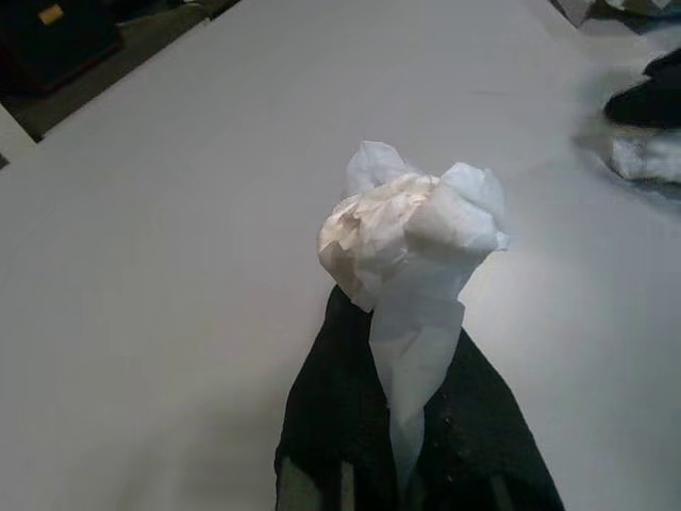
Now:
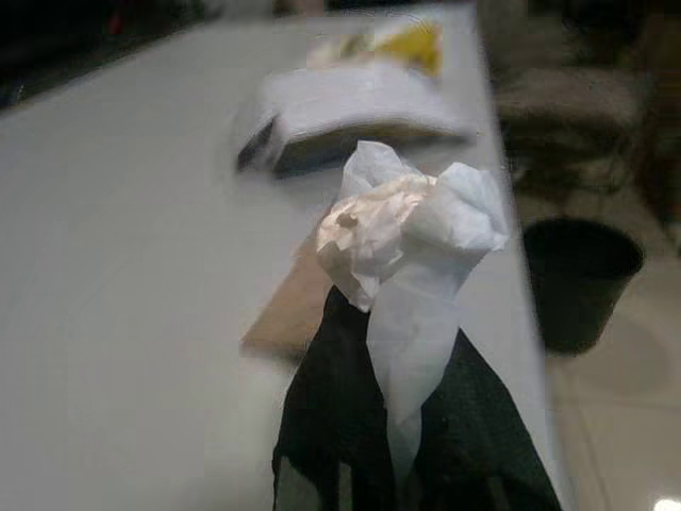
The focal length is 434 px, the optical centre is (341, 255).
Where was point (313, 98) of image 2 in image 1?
out of view
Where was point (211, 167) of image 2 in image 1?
[536, 22]
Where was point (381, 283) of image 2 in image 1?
moved
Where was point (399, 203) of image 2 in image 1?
moved
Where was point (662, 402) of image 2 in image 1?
out of view
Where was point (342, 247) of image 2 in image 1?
moved
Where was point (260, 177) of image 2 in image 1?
[617, 29]
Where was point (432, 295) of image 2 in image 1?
moved
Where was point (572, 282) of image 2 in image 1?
out of view
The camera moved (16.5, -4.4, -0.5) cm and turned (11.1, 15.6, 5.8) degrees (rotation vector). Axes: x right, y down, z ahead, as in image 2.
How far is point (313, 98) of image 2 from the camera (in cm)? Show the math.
In image 1: out of view, so can't triangulate
Depth by eye ≈ 36.9 cm
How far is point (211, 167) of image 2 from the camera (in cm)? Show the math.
In image 1: (536, 22)
Lens distortion: small
Corrected for the turn = (536, 22) rotated by (-11.1, -15.6, -5.8) degrees = (381, 123)
Shift in x = 381 - 211 = 170 px
Pixels from centre = 381 - 341 = 40 px
Depth = (focal length * move right - pixels from centre * move ahead) / shift = (434 * 16.5 - 40 * (-0.5)) / 170 = (7161 - (-20)) / 170 = 7181 / 170 = 42.2 cm
